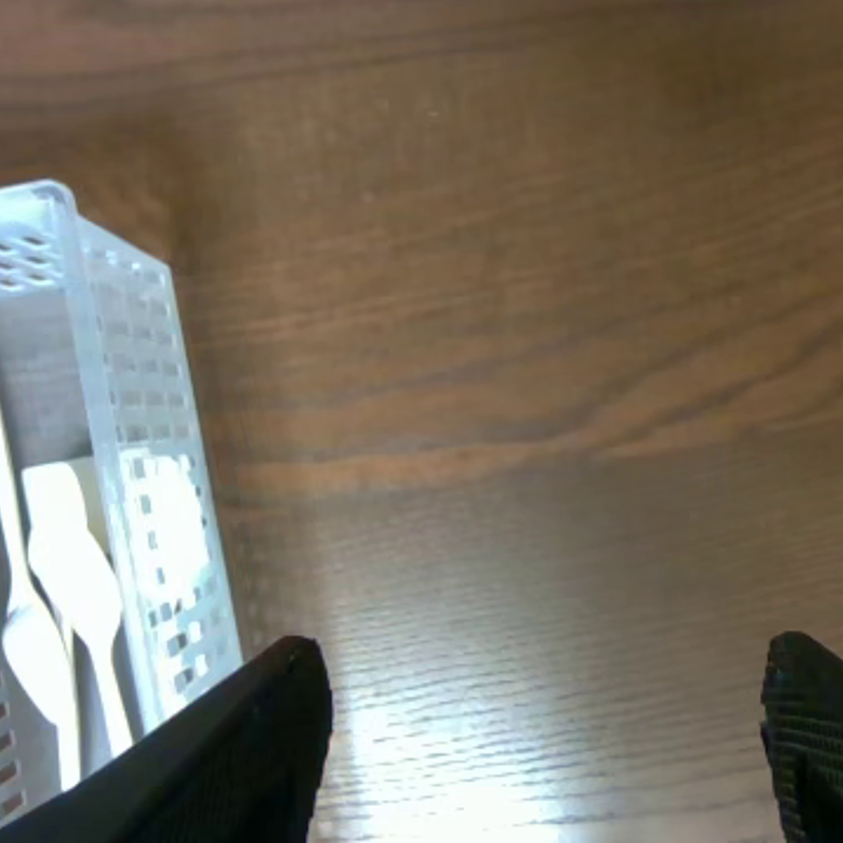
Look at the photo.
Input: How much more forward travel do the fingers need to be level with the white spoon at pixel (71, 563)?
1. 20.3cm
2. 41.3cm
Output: 1.
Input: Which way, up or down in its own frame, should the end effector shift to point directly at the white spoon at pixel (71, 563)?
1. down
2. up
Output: 1.
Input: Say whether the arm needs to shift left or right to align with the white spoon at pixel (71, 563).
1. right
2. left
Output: 2.
